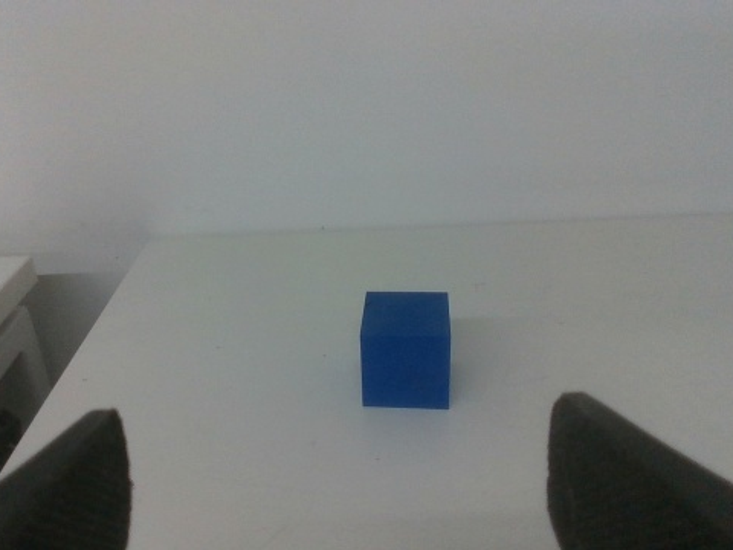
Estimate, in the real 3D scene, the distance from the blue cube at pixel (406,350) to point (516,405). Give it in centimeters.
Approximately 7.6 centimeters
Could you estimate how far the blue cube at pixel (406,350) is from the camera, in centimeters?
Approximately 39.2 centimeters
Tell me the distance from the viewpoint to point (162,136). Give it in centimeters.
Approximately 61.2 centimeters
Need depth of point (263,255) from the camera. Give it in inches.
Approximately 24.4 inches
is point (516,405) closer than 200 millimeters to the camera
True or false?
False
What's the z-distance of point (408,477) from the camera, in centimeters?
Approximately 36.2 centimeters
